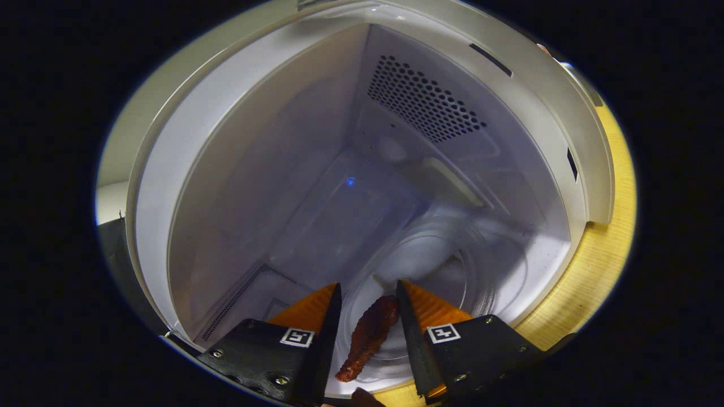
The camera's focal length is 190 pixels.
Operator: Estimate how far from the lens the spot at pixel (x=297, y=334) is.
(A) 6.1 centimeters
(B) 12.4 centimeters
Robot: (A)
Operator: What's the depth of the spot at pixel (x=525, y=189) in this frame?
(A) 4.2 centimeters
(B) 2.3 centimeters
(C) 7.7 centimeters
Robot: (C)
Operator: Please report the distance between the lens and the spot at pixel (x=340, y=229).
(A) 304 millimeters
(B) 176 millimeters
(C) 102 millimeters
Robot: (A)
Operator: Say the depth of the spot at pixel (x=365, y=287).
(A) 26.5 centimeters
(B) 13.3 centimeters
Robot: (A)
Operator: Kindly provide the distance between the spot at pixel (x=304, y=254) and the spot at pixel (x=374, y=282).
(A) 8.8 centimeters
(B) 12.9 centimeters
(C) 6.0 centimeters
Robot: (B)
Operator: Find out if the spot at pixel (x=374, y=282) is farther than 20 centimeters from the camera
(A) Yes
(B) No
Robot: (A)
